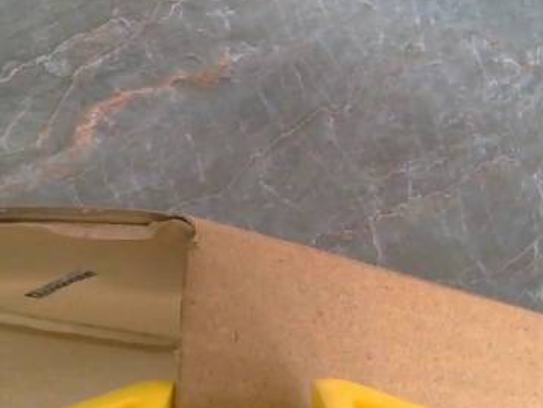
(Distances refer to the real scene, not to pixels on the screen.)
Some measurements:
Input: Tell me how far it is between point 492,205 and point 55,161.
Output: The distance is about 10.3 in.
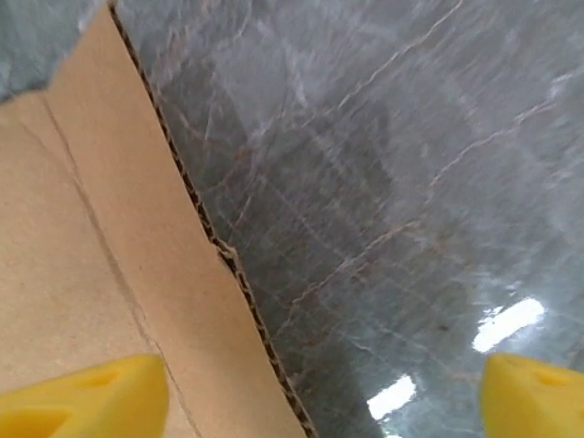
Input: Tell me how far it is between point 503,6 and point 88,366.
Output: The distance is about 5.5 in.
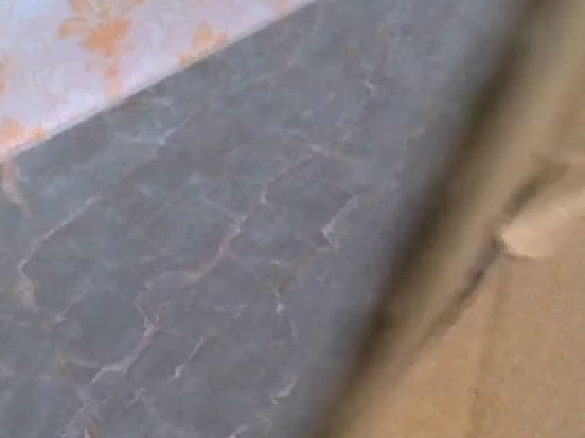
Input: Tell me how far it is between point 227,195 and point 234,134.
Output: The distance is about 2.0 in.
